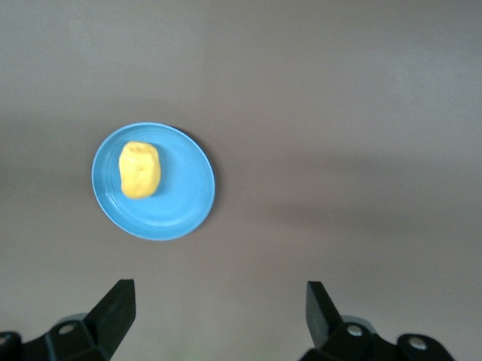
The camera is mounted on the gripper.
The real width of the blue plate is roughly 200 mm.
